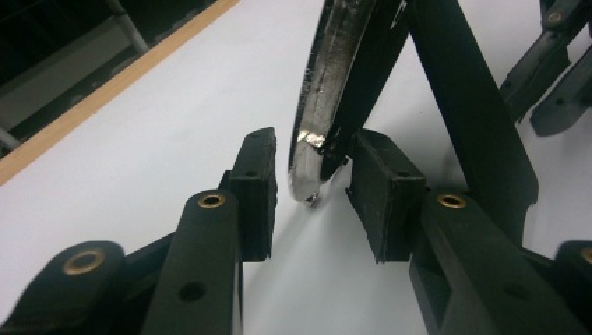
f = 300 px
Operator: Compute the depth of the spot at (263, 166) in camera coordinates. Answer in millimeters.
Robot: ~87 millimeters
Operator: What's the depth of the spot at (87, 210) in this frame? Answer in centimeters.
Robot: ~23.2 centimeters
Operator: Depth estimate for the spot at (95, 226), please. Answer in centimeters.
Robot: ~21.8 centimeters
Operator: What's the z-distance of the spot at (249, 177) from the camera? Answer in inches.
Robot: ~3.2 inches
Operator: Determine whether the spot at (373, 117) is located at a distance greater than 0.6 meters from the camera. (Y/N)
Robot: N
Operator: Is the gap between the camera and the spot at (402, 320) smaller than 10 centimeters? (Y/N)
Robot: N
